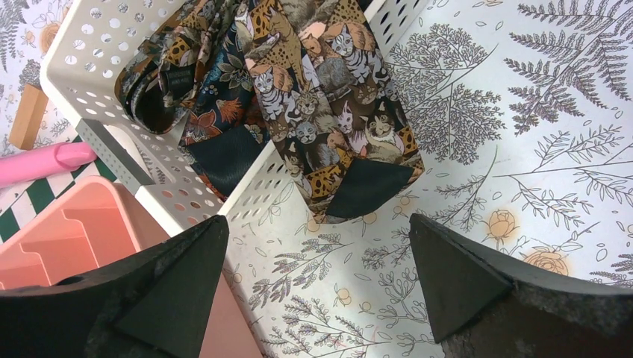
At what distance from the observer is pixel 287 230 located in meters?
0.277

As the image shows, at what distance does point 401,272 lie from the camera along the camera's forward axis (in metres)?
0.246

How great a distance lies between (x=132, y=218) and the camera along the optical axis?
227 mm

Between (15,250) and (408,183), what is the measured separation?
0.334 meters

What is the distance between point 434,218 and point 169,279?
0.637ft

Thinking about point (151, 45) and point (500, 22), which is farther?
point (151, 45)

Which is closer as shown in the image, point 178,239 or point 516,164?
point 178,239

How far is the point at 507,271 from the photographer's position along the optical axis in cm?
8.1

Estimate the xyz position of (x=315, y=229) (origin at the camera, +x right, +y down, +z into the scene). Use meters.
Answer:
(-0.003, 0.039, 0.269)

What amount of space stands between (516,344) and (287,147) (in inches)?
5.54

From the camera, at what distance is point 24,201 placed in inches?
15.37

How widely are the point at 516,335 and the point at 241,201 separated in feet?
0.567

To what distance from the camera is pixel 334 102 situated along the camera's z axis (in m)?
0.181

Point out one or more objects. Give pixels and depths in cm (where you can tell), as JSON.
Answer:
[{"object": "centre-frame tie", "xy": [329, 127]}, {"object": "white perforated basket", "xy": [89, 52], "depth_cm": 27.1}]

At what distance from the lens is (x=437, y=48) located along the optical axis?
23.9 cm

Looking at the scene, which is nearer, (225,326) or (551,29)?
(551,29)

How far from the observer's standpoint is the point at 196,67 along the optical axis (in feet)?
0.715

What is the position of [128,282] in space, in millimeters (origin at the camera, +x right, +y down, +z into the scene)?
(-45, 23, 75)
